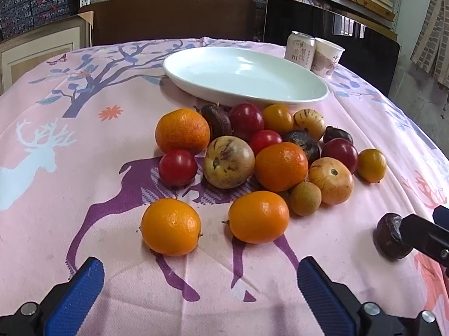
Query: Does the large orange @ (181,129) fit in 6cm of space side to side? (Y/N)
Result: Y.
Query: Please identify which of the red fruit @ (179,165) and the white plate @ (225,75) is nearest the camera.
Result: I'd say the red fruit.
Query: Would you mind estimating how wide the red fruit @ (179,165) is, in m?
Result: My estimate is 0.029m.
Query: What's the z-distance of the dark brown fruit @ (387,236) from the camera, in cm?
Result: Approximately 14.6cm.
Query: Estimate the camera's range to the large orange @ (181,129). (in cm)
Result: The large orange @ (181,129) sits about 18.4cm away.
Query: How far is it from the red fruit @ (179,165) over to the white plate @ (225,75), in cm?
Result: Somewhere around 25.8cm.
